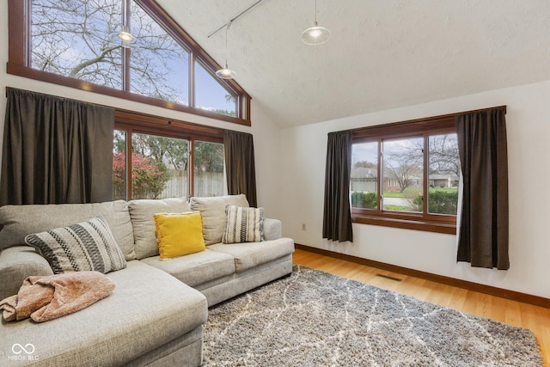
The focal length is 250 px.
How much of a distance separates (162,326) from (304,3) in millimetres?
2855

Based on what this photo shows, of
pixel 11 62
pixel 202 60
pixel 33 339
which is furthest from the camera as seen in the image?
pixel 202 60

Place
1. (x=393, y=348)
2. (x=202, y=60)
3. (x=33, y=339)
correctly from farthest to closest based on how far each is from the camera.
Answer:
(x=202, y=60), (x=393, y=348), (x=33, y=339)

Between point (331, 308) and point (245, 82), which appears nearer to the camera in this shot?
point (331, 308)

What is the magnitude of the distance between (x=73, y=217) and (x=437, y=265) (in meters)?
3.77

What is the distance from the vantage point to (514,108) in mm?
2518

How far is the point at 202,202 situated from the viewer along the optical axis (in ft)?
9.61

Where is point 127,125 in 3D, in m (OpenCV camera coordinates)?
(-1.67, -0.65, 2.82)

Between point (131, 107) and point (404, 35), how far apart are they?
2939 millimetres

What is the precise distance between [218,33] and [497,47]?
289cm

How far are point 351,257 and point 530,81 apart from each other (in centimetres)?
279

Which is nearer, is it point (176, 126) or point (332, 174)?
point (176, 126)

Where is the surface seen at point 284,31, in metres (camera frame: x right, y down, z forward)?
(0.11, -1.65, 2.70)

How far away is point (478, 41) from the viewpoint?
2266mm

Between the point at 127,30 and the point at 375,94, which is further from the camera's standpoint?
the point at 375,94

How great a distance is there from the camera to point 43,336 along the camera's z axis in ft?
3.67

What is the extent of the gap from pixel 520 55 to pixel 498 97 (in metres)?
0.44

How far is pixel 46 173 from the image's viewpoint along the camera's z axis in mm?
2219

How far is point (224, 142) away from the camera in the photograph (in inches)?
143

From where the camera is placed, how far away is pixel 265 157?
4340mm

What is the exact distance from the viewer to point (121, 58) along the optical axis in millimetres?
2791

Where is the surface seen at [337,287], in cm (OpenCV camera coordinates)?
(68, 114, 273)

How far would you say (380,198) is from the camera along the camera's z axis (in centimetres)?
353
